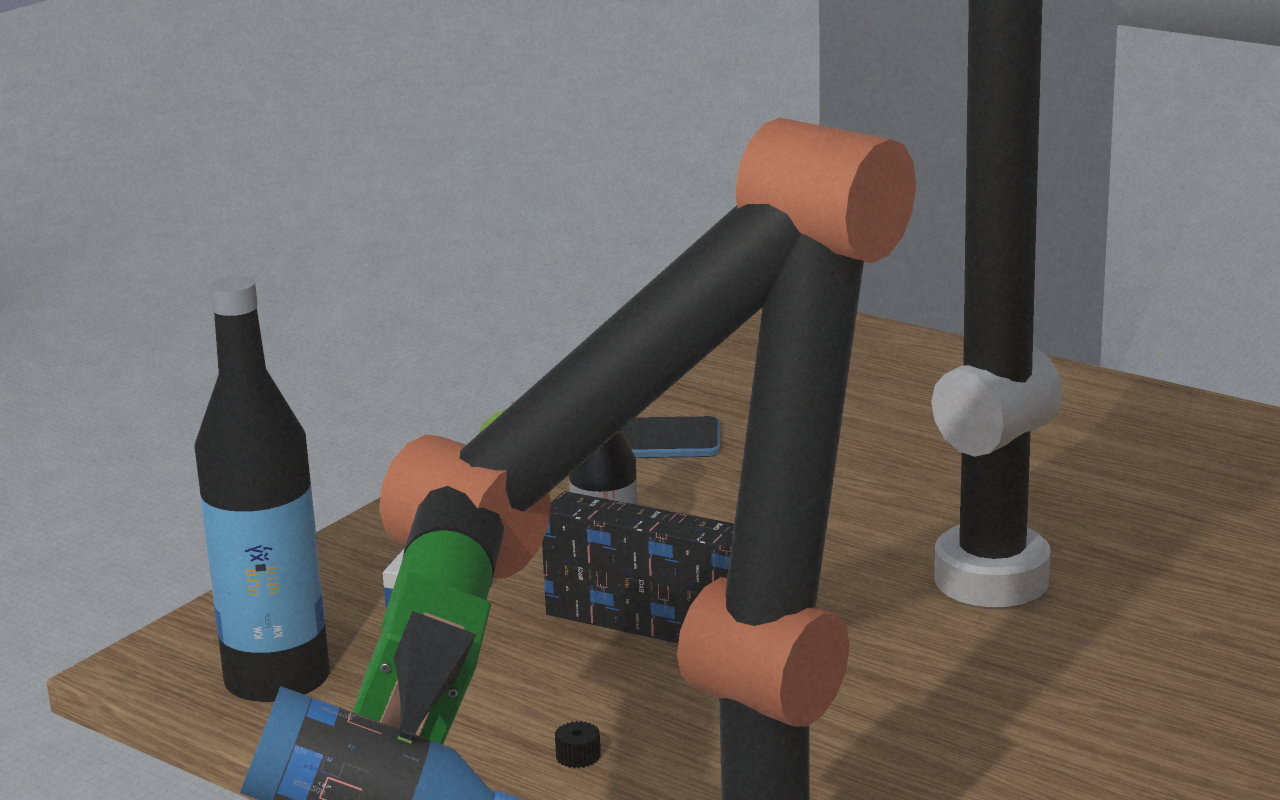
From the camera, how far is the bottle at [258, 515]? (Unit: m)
1.55 m
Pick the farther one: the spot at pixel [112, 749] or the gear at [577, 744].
the spot at pixel [112, 749]
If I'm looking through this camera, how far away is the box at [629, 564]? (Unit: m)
1.66 m
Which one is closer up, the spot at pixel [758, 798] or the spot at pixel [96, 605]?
the spot at pixel [758, 798]
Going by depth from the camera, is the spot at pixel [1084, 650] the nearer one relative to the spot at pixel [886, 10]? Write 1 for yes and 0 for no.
1
